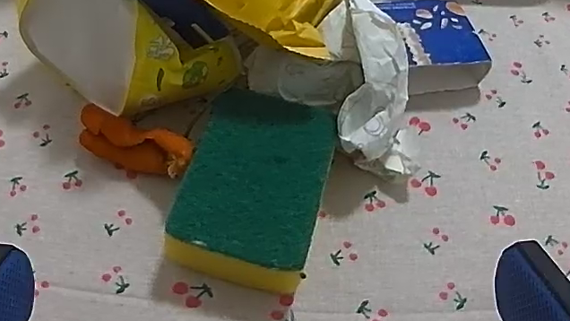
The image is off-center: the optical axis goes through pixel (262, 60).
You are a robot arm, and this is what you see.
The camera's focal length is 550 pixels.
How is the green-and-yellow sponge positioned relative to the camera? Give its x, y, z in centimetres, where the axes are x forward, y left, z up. [21.9, 1.0, -5.2]
